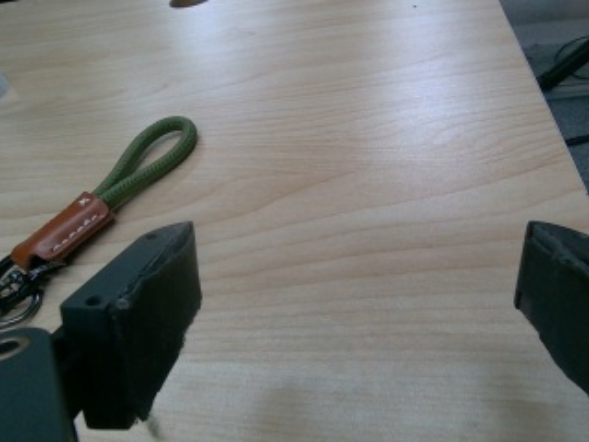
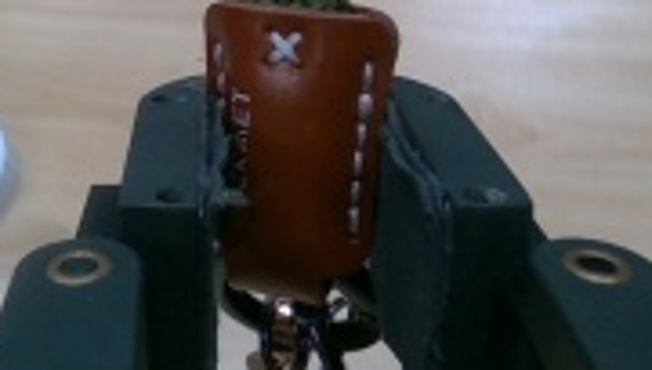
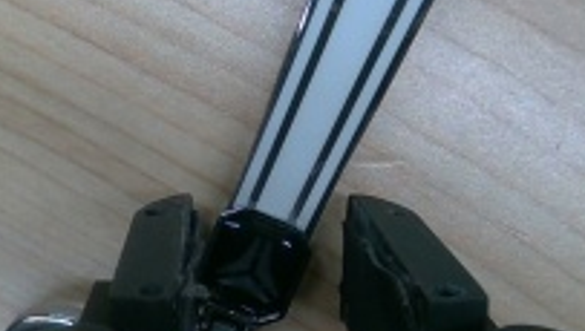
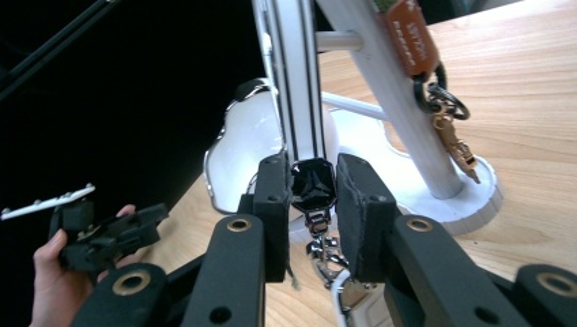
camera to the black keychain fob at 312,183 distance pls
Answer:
about 3.8 inches
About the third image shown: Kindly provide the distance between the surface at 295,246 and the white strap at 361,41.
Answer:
about 1.2 inches
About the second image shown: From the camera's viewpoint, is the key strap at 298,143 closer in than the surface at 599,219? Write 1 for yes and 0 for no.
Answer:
1
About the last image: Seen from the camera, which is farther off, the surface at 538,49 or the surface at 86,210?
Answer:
the surface at 86,210
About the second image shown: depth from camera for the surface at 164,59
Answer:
about 12.7 inches
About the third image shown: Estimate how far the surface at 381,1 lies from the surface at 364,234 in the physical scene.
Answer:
about 1.3 inches
